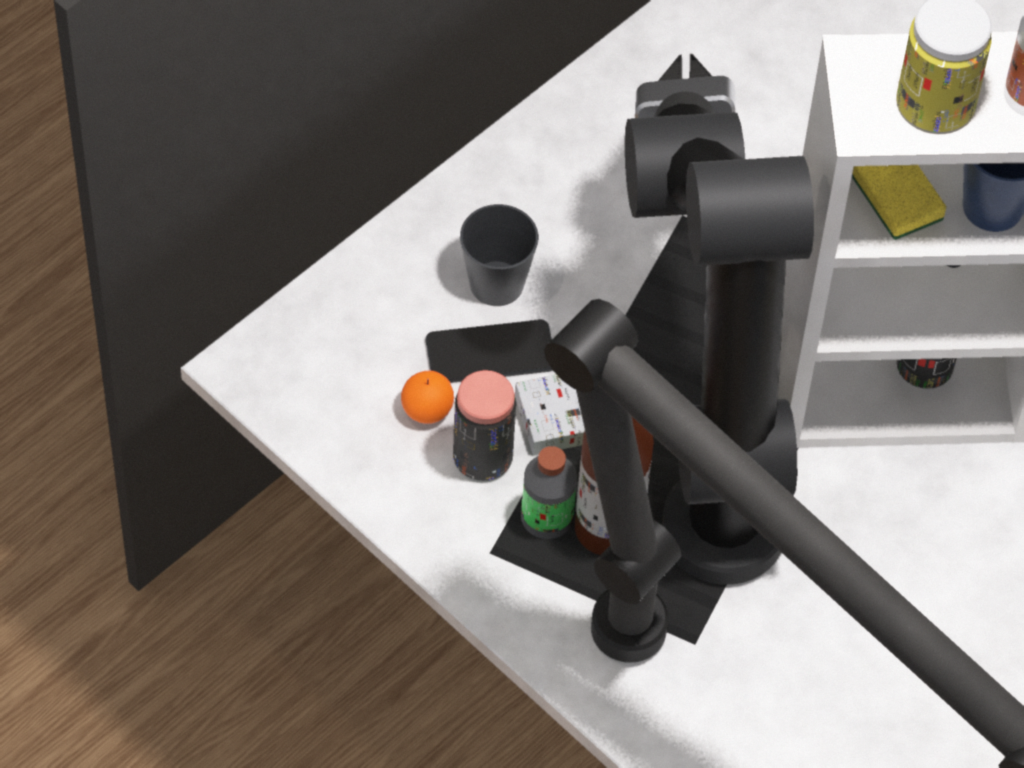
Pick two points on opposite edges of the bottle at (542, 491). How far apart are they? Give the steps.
Physical size ≈ 5.6 cm
Opposite edges: (523, 490), (574, 494)
Size in pixels = √((574 − 523)² + (494 − 490)²) = 51 px
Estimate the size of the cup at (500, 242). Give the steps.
Physical size ≈ 11.6 cm
Opposite edges: (492, 204), (513, 301)
Size in pixels = √((513 − 492)² + (301 − 204)²) = 99 px
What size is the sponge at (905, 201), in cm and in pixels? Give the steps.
Physical size ≈ 8.2 cm
Opposite edges: (881, 165), (923, 228)
Size in pixels = √((923 − 881)² + (228 − 165)²) = 76 px
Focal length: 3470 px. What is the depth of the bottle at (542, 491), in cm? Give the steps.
Depth = focal length × physical size / size in pixels = 3470 × 5.6 / 51 = 381.0 cm
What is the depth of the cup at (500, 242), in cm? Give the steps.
Depth = focal length × physical size / size in pixels = 3470 × 11.6 / 99 = 406.6 cm
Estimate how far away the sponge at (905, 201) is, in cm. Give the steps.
Depth = focal length × physical size / size in pixels = 3470 × 8.2 / 76 = 374.4 cm
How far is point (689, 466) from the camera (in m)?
3.404
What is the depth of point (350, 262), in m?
4.065
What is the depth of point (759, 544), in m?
3.839
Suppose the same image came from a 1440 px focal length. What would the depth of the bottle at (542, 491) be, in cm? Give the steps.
Depth = focal length × physical size / size in pixels = 1440 × 5.6 / 51 = 158.1 cm
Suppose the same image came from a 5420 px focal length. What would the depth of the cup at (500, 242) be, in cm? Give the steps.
Depth = focal length × physical size / size in pixels = 5420 × 11.6 / 99 = 635.1 cm
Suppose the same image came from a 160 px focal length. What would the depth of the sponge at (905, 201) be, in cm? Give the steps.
Depth = focal length × physical size / size in pixels = 160 × 8.2 / 76 = 17.3 cm
